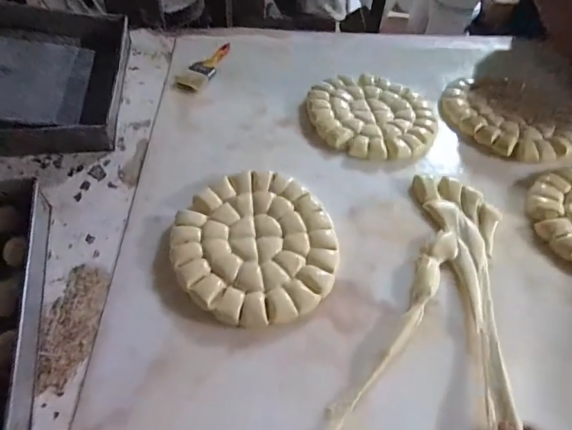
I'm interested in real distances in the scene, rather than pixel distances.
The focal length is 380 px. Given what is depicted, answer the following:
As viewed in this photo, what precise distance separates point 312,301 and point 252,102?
0.476m

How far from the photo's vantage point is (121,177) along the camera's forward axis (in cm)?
71.6

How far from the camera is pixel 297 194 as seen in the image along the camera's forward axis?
675mm

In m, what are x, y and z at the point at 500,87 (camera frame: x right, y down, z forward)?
(0.496, -0.294, 0.887)

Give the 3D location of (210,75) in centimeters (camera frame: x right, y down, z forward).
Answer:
(-17.7, -32.6, 89.7)

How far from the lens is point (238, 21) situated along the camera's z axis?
227.7cm

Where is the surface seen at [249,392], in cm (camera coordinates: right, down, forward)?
(-4.9, 23.7, 51.1)

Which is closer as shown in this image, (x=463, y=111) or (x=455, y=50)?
(x=463, y=111)

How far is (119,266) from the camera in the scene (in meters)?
0.600

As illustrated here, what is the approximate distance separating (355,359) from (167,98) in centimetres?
67.1

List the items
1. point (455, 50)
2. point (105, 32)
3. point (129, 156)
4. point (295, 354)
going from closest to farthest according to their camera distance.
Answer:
1. point (295, 354)
2. point (129, 156)
3. point (105, 32)
4. point (455, 50)

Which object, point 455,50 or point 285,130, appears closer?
point 285,130

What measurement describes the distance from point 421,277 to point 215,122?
50.6 cm

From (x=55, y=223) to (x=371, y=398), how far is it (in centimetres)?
55.8

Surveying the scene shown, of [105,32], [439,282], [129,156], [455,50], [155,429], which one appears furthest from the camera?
[455,50]

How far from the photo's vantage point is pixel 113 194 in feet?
2.268

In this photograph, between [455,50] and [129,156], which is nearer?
[129,156]

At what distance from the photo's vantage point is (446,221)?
0.672 m

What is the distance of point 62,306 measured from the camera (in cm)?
56.2

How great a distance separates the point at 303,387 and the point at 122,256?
343 mm

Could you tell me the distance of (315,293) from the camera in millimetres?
575

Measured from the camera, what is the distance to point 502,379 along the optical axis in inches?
19.59

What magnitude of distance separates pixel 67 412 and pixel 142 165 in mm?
426
